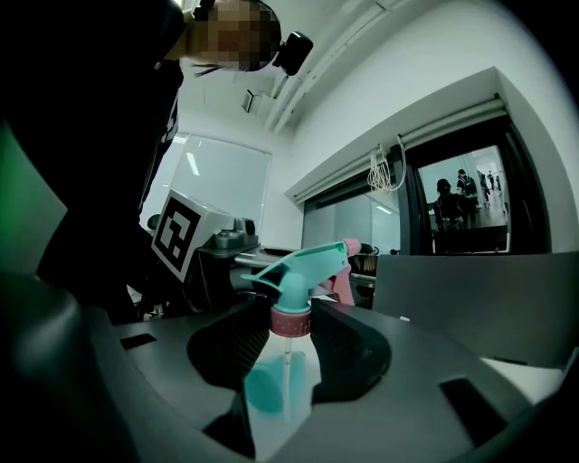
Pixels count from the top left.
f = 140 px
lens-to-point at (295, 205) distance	1.91 m.
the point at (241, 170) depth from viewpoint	1.66 m.
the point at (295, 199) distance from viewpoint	1.87 m.
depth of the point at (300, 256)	0.10 m.
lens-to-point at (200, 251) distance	0.09 m.
